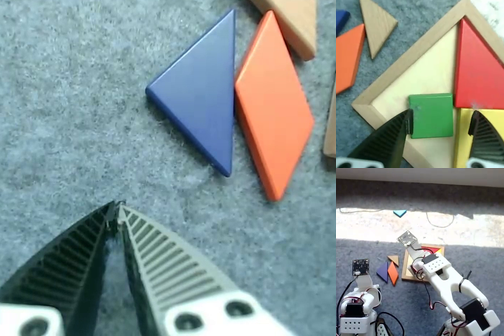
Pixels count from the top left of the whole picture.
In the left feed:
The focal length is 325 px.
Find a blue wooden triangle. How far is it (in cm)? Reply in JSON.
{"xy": [200, 98], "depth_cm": 12.5}
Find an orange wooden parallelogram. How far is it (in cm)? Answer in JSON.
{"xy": [273, 109], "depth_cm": 12.7}
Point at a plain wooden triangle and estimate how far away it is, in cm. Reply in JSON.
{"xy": [291, 14], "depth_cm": 12.7}
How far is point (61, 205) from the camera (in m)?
0.131
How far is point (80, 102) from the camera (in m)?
0.132
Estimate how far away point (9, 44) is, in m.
0.131
